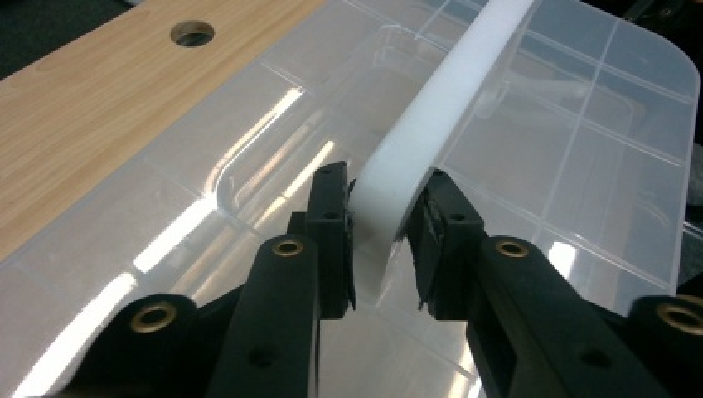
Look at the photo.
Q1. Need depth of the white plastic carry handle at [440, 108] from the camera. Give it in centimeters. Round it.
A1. 11 cm.

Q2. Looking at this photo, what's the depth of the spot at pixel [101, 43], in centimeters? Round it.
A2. 39 cm.

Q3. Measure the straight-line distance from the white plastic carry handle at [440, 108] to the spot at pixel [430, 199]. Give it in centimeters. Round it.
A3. 3 cm.

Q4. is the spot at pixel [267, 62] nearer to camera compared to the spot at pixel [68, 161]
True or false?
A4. False.

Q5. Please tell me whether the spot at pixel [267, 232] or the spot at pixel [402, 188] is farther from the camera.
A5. The spot at pixel [267, 232].

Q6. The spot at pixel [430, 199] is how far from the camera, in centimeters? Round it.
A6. 9 cm.

